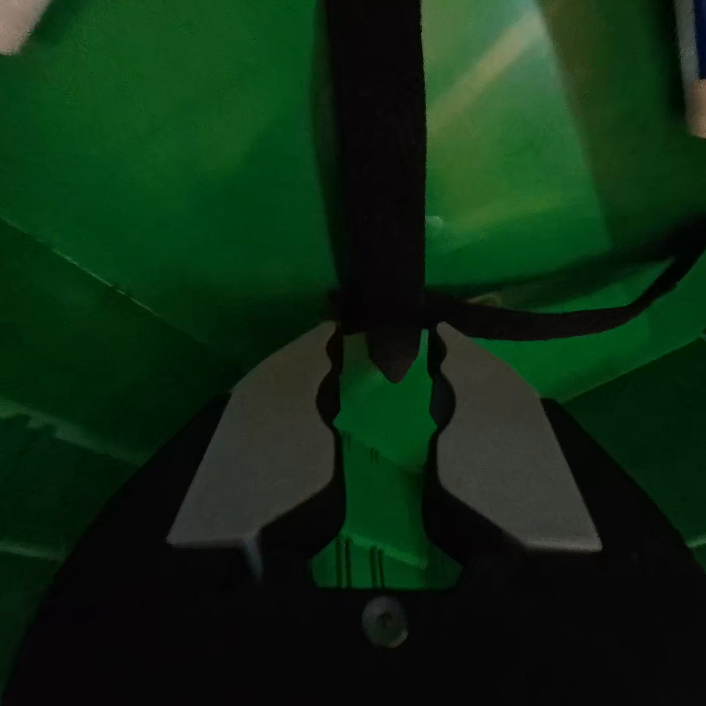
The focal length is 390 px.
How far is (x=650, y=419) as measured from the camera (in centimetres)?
16.8

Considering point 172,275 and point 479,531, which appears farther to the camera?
point 172,275

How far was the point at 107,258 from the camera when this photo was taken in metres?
0.128

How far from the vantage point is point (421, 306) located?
133 millimetres

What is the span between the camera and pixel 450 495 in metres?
0.070

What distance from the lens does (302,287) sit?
0.140m

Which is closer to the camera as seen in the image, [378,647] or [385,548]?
[378,647]

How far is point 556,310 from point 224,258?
12.7cm

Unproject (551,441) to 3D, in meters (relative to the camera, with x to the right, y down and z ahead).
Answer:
(0.043, 0.019, 0.080)

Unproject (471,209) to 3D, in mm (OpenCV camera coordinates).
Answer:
(39, -46, 122)

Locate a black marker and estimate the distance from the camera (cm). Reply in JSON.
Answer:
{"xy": [375, 110], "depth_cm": 9.7}

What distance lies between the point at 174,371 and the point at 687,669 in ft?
0.465

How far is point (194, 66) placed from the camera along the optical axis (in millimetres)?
96

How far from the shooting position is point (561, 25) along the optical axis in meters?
0.091

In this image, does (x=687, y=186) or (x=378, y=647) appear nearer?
(x=378, y=647)

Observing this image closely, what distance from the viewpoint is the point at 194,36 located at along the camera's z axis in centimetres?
9.2

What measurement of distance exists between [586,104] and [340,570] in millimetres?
177

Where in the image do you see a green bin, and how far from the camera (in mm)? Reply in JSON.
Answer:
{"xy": [147, 186], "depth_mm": 114}

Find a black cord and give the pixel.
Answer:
(553, 325)

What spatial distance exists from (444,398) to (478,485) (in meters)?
0.034
